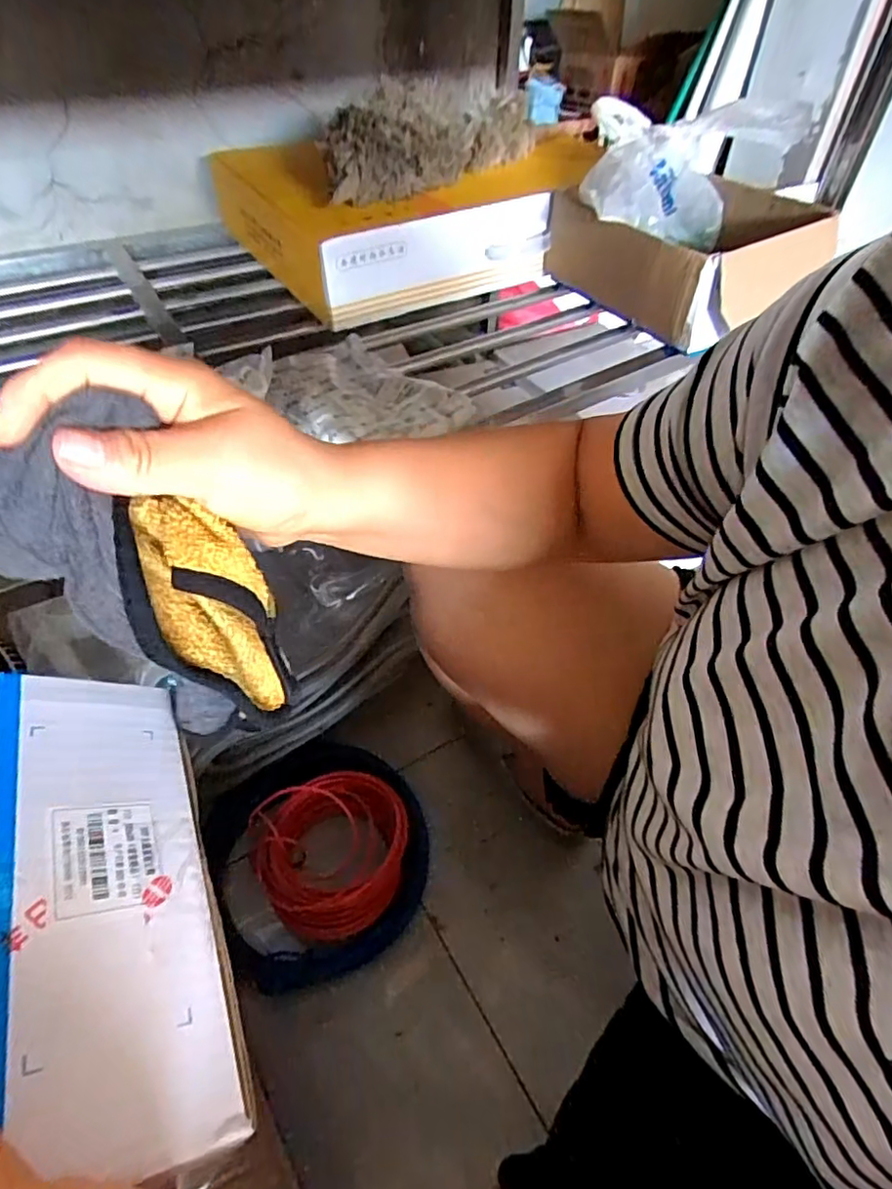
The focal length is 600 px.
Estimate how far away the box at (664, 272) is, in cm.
80.0
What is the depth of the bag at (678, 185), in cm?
79.1
